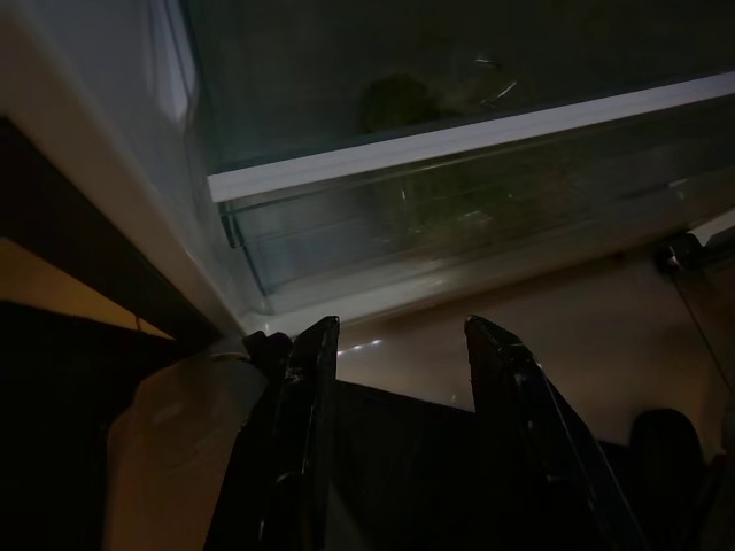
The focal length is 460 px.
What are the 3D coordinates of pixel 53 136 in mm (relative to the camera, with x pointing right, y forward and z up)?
(-57, 81, 26)

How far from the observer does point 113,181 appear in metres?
0.101

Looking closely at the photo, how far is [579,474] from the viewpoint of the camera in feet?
0.215

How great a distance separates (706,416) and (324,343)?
2.075 feet

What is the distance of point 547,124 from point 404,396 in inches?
12.97

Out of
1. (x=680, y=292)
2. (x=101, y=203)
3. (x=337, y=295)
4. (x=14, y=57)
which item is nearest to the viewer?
(x=14, y=57)

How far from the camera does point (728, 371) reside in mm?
568

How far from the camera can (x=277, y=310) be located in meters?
0.382

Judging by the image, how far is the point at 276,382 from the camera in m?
0.081

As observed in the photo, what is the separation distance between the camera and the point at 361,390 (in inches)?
18.47

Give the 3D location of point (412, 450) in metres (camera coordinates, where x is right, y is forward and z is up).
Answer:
(0.043, 0.449, -0.171)

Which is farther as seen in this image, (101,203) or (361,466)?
(361,466)

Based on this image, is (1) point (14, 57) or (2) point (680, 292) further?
(2) point (680, 292)

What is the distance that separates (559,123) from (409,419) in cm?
33.5

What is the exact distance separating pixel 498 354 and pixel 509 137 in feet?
0.476

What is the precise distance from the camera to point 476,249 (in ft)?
1.295

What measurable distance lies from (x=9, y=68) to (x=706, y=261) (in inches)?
26.99

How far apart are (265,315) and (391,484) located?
0.203 m

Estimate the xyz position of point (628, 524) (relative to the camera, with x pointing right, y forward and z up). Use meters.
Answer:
(0.034, 0.060, -0.033)

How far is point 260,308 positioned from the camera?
0.360 metres

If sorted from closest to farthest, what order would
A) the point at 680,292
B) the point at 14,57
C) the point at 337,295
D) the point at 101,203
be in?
the point at 14,57
the point at 101,203
the point at 337,295
the point at 680,292

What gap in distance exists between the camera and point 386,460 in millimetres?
440

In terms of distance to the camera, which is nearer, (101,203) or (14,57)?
(14,57)
